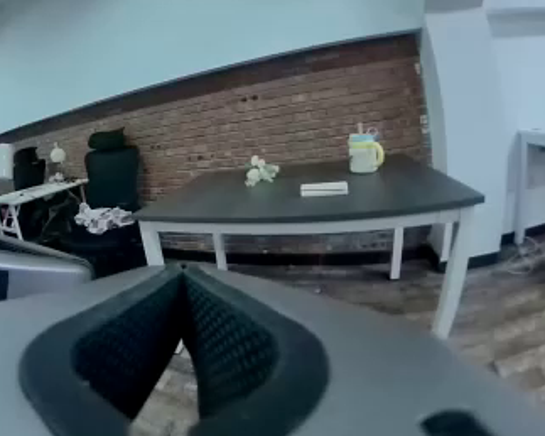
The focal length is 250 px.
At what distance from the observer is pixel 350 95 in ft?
4.832

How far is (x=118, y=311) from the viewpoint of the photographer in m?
0.066

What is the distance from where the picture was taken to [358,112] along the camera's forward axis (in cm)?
150.6

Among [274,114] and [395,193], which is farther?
[274,114]

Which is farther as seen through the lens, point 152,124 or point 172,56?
point 152,124

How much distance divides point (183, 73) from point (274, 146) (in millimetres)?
768

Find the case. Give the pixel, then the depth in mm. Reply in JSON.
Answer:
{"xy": [323, 190], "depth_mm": 937}

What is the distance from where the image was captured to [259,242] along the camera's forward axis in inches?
74.28

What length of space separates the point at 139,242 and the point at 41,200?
1.047 metres

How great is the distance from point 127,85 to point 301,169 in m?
1.347

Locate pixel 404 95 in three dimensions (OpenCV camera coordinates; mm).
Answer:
(827, -662, 1438)

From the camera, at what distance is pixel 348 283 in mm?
1684

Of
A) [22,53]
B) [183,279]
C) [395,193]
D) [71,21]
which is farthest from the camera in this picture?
[22,53]

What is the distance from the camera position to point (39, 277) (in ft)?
0.319

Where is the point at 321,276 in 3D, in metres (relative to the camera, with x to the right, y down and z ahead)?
(0.320, 0.377, 1.781)

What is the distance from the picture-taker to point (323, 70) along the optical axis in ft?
4.680

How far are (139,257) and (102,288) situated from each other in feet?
6.017

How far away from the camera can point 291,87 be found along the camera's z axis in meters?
1.484
